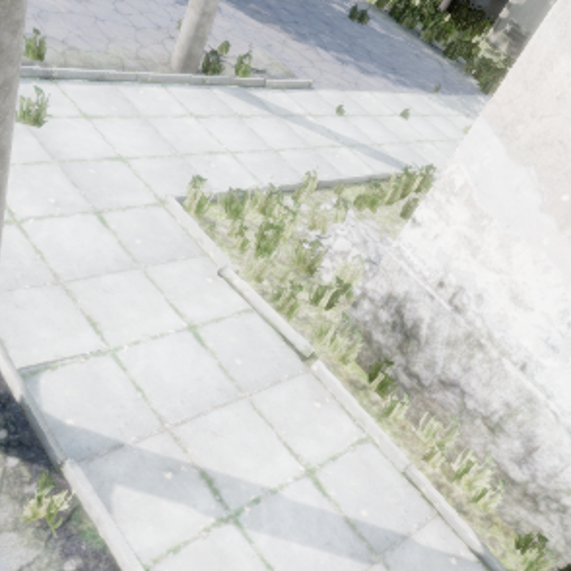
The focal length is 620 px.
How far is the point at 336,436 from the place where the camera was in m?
6.32

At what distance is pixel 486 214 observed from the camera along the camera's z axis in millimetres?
6065

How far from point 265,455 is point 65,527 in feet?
6.54

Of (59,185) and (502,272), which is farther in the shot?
(59,185)

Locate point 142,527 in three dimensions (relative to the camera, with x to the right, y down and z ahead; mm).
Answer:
(-1132, 1919, 4638)

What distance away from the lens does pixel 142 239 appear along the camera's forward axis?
7438mm

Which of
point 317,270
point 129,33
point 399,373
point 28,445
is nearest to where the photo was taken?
point 28,445

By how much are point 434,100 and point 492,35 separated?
33.7 feet

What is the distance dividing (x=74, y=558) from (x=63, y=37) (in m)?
9.08

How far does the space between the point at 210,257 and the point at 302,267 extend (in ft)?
4.24

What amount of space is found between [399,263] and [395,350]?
38.5 inches

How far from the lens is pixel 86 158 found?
825cm

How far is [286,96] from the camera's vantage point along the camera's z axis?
12.9 metres

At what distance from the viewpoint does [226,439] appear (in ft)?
18.6

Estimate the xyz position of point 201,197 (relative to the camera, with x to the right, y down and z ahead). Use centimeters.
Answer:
(-112, -109, 817)

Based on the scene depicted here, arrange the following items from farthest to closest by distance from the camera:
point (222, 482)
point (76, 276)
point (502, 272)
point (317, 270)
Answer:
point (317, 270) > point (76, 276) > point (502, 272) > point (222, 482)

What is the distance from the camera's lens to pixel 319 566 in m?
5.05

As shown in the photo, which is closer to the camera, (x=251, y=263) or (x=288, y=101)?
(x=251, y=263)

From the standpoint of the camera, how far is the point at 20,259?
20.7 ft

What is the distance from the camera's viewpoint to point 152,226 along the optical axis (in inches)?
304

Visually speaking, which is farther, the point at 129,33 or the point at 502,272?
the point at 129,33

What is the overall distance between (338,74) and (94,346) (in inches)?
444

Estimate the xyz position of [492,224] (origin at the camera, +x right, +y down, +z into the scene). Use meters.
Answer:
(1.89, -0.52, 6.04)
